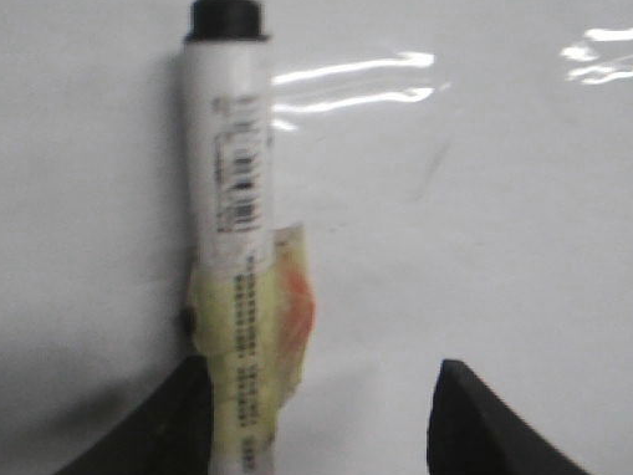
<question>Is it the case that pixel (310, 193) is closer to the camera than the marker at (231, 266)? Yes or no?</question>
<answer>no</answer>
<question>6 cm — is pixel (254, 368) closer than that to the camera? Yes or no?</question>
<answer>no</answer>
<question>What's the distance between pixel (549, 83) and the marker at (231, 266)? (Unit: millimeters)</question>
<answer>Around 93 mm, point to point.</answer>
